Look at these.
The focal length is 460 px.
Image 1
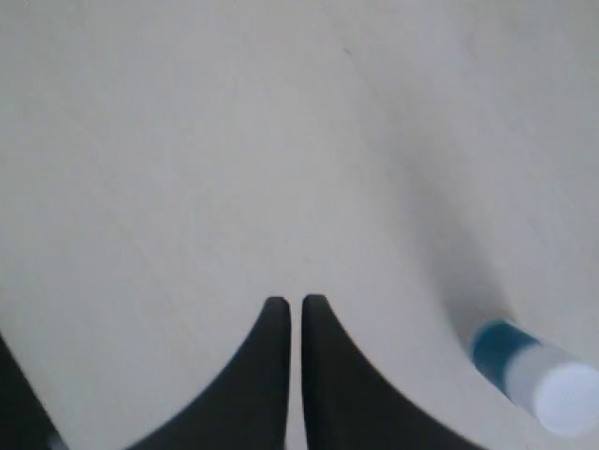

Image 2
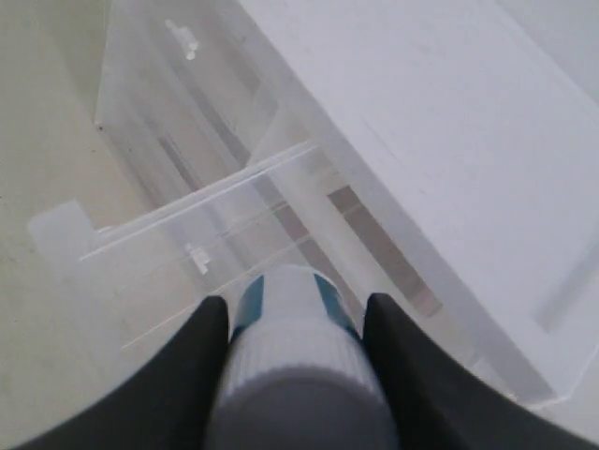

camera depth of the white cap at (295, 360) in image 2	3.2 inches
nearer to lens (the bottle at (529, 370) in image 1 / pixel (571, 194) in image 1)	the bottle at (529, 370) in image 1
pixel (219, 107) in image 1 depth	10.5 inches
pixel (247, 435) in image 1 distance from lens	2.4 inches
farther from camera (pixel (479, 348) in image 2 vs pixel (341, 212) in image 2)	pixel (341, 212) in image 2
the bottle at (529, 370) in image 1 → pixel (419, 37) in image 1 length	7.4 inches
